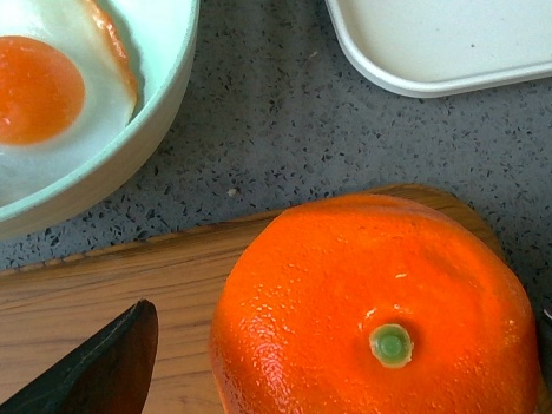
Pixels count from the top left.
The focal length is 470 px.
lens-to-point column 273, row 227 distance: 104 millimetres
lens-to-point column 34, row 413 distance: 68 millimetres
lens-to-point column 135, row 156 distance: 128 millimetres
